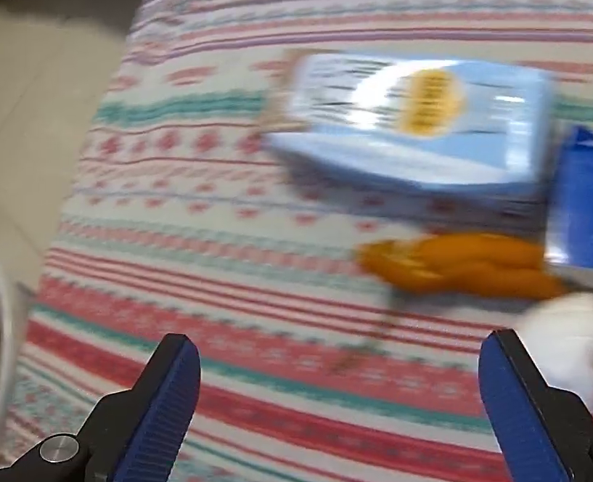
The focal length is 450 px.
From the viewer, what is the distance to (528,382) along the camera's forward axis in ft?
0.29

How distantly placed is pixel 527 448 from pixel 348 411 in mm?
123

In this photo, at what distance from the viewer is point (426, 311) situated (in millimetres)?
199

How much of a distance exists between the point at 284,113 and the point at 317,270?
7.5 centimetres

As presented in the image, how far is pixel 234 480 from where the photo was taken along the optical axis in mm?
209

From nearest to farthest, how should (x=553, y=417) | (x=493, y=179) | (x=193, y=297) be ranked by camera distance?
(x=553, y=417) < (x=493, y=179) < (x=193, y=297)

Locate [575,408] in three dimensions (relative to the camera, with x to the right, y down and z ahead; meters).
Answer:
(0.052, 0.033, 0.079)

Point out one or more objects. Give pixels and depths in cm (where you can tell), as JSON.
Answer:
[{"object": "light-blue packet", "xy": [417, 131]}, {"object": "orange peel", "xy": [457, 269], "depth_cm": 18.4}, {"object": "crumpled white tissue", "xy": [570, 338]}]

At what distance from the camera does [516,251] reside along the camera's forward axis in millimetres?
174

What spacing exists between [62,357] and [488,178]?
0.26 meters

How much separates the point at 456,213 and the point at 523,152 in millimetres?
48

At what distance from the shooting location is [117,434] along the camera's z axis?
7.9 cm

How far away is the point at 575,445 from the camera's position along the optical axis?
0.231 feet

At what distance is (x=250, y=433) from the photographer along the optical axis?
0.701ft

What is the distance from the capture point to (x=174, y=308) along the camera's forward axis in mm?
254

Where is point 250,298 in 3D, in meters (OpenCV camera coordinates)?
(-0.023, 0.028, 0.237)

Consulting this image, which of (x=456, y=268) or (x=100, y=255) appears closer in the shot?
(x=456, y=268)

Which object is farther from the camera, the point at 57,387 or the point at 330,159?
the point at 57,387
